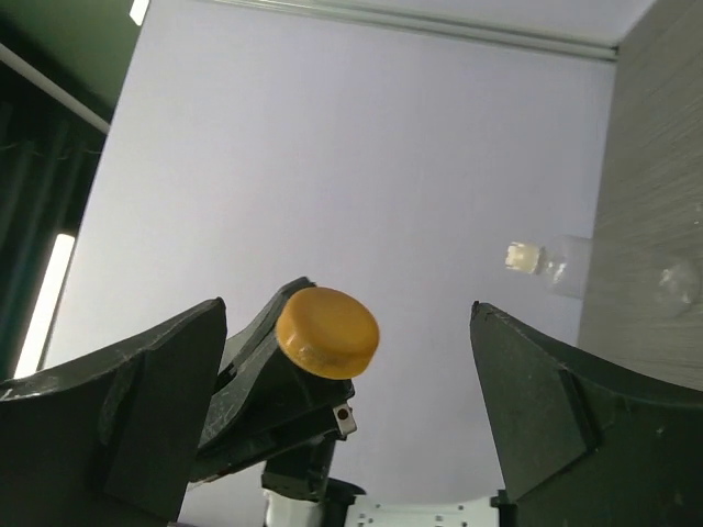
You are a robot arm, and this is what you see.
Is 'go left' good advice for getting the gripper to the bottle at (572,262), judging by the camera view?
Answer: No.
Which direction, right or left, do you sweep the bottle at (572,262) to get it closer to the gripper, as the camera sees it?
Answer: Left.
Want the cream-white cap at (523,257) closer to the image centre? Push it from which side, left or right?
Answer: Right.
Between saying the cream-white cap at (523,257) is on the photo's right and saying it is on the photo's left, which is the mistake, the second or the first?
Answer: The second.
